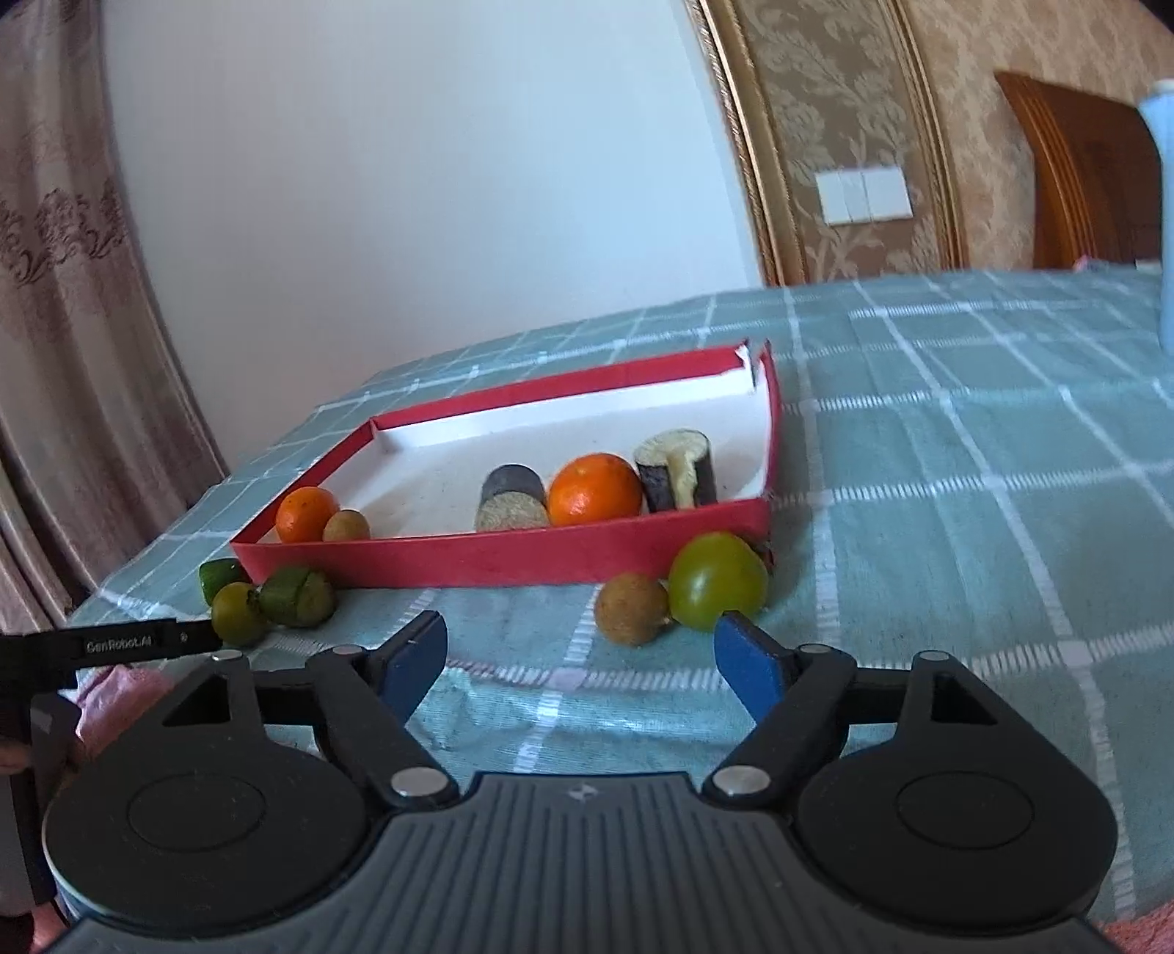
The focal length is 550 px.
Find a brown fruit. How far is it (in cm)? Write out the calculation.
Location: (629, 604)
Endpoints: (628, 573), (634, 646)
Size in pixels = √((634 - 628)² + (646 - 573)²) = 73 px
Actual size ≈ 2.6 cm
Distance = focal length · actual size / size in pixels = 550 · 2.6 / 73 = 19.6 cm
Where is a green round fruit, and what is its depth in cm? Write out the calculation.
Location: (715, 574)
Endpoints: (669, 598), (762, 561)
Size in pixels = √((762 - 669)² + (598 - 561)²) = 100 px
Actual size ≈ 3.4 cm
Distance = focal length · actual size / size in pixels = 550 · 3.4 / 100 = 18.7 cm
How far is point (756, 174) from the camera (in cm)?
72.5
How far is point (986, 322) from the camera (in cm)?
36.7
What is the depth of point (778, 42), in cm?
62.1
